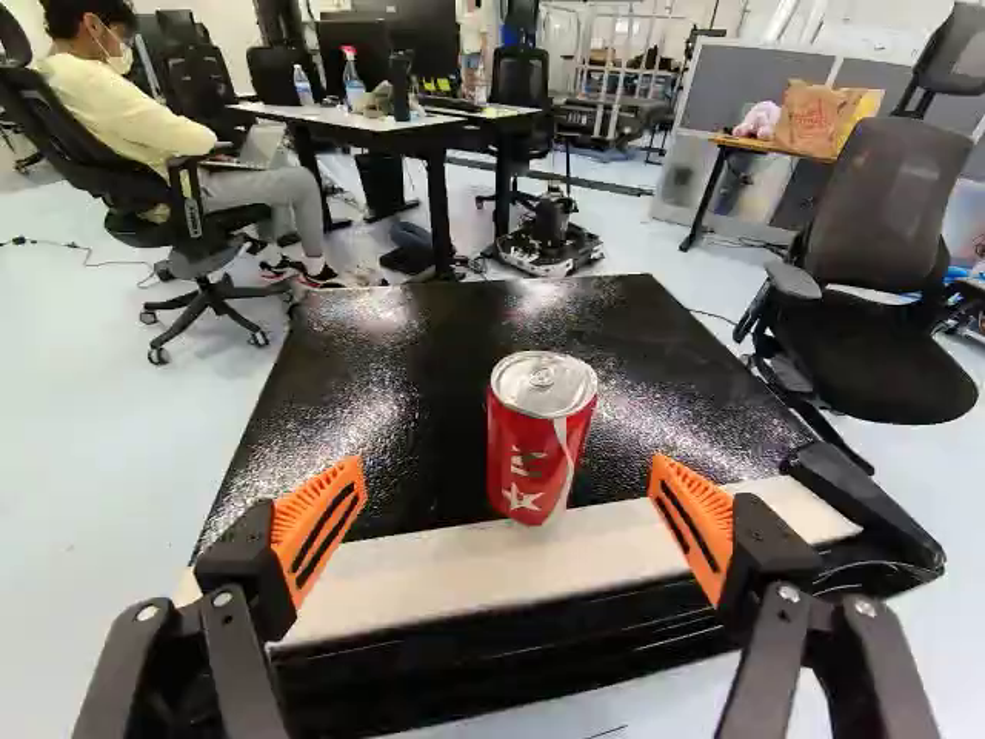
the red can - width	5.2 cm.
